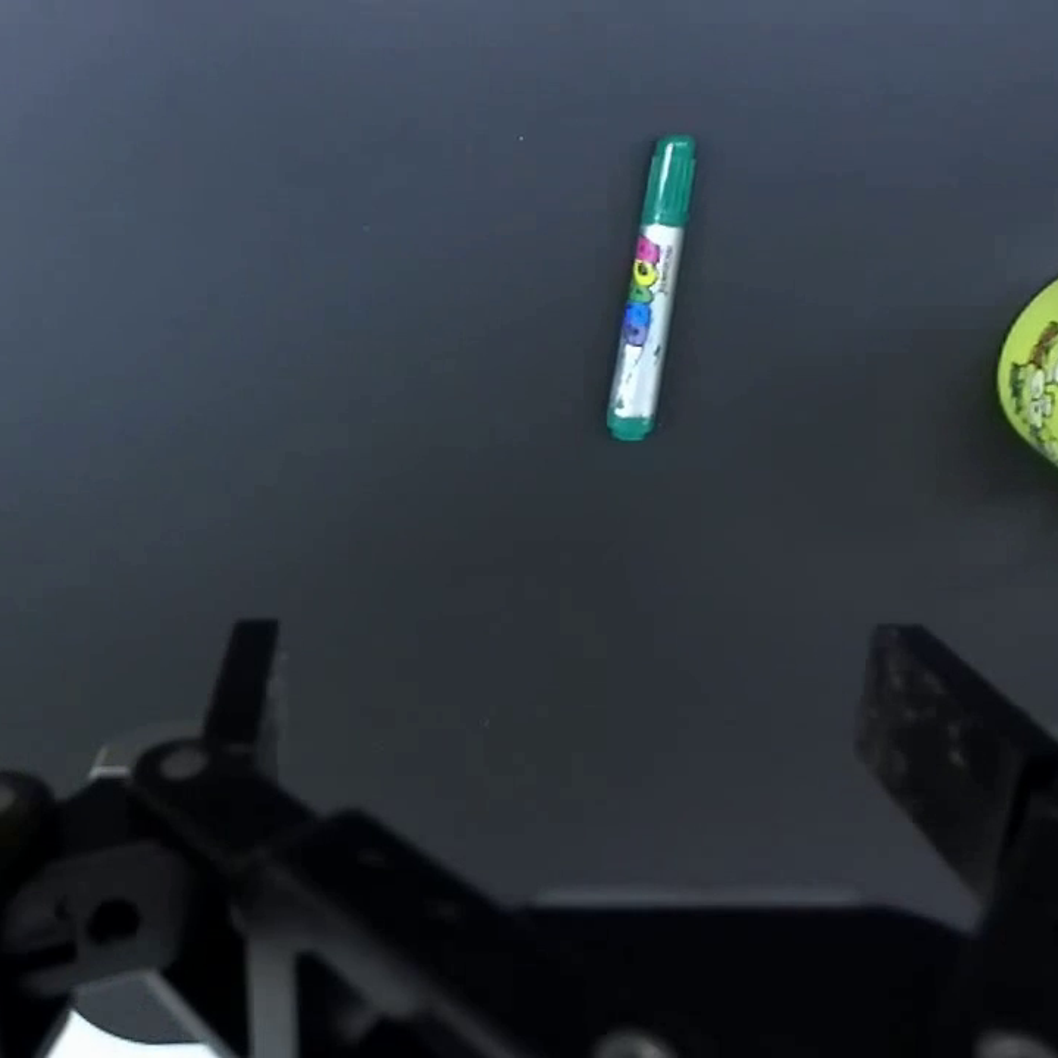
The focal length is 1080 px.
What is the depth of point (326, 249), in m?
0.452
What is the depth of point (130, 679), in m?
0.547
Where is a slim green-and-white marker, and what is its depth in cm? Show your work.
Pixel: (651, 288)
Edge pixels: (627, 442), (675, 135)
Size in the image = sqrt((675 - 627)**2 + (442 - 135)**2) = 311 px
Real size ~ 11.9 cm
Depth = focal length * real size / size in the image = 1080 * 11.9 / 311 = 41.3 cm
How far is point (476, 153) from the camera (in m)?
0.429
